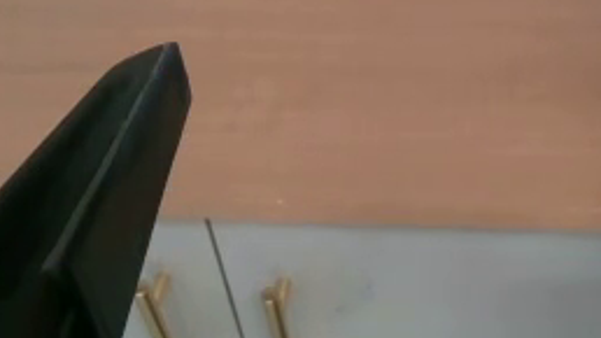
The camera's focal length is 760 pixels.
- distance camera to the spot at pixel 236,325: 20.4 in
- camera range to the spot at pixel 317,162: 17.2 in
- the spot at pixel 401,50 observed depth: 19.7 in
- distance the spot at pixel 12,220 to the spot at pixel 583,45: 18.0 in
- the spot at pixel 376,115 depth (from camera): 18.0 in
- distance to the spot at pixel 96,59 minus distance to the spot at pixel 12,220: 16.9 in
- the spot at pixel 583,45 observed depth: 19.0 in
